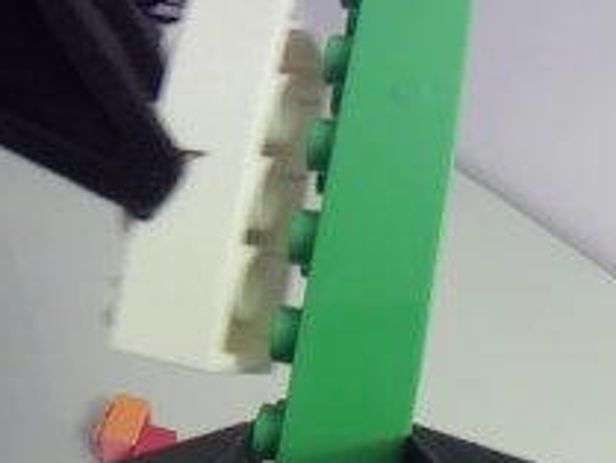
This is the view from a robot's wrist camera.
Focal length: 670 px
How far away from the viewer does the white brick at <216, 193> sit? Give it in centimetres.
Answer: 10.1 centimeters
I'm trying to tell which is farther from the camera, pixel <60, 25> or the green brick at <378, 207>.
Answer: The green brick at <378, 207>
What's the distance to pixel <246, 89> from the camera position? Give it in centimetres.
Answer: 10.3 centimeters
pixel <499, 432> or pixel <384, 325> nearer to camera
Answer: Pixel <384, 325>
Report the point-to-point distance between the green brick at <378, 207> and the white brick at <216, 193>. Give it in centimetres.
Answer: 3.3 centimeters
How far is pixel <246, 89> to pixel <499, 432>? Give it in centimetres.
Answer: 37.7 centimeters
